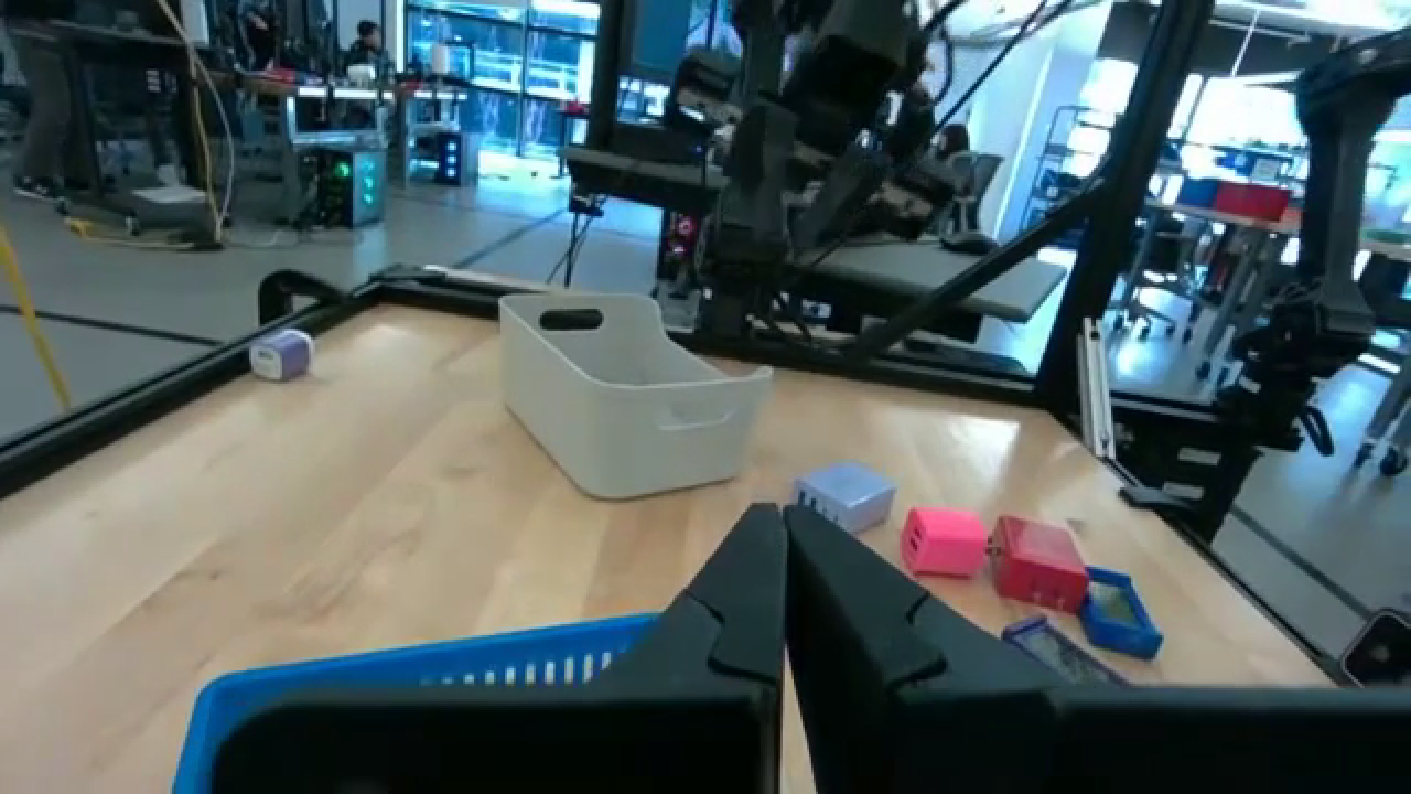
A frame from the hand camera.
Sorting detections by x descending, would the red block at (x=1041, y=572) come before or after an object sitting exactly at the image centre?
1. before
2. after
1
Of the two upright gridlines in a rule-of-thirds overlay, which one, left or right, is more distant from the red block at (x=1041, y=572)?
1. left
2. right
1
